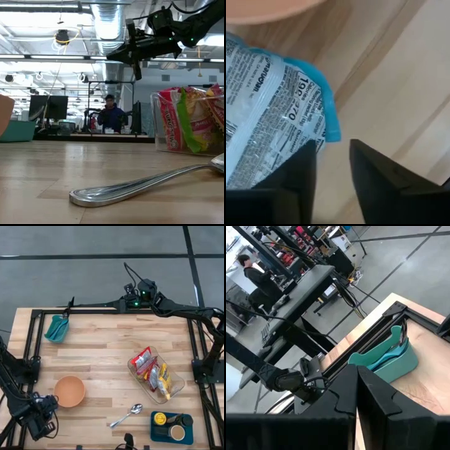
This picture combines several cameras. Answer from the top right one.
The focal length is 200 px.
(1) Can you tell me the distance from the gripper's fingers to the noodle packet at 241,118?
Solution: About 6 cm.
